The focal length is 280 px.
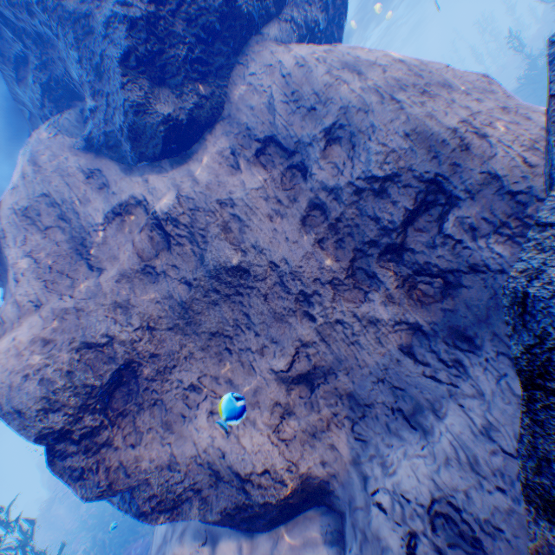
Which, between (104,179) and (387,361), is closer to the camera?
(387,361)

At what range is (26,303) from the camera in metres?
4.45

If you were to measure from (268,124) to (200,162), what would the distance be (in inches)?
57.3

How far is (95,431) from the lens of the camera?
3816 millimetres

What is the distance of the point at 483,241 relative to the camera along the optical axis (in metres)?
3.61

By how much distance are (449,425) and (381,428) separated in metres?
0.87

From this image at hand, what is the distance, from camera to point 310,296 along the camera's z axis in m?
4.52

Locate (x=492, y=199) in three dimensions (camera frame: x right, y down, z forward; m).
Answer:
(2.74, -1.00, 3.54)

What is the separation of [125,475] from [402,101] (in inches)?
257

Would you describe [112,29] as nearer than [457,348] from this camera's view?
No

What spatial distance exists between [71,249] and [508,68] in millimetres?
39674

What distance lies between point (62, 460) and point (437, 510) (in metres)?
4.74

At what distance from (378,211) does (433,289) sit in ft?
4.55

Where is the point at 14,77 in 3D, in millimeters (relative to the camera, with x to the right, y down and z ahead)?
(-6009, -4564, 6336)

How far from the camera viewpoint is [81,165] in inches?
220

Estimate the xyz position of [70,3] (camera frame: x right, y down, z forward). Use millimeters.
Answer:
(-3575, -4729, 4797)

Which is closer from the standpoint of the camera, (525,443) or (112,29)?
(525,443)

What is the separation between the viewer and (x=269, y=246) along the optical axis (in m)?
4.69

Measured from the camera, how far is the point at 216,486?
12.7ft

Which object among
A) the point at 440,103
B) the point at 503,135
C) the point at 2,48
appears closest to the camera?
the point at 503,135

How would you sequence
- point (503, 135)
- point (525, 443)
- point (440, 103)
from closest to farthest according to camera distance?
point (525, 443)
point (503, 135)
point (440, 103)

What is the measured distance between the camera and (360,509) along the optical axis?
344 centimetres

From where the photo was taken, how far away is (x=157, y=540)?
5059 mm
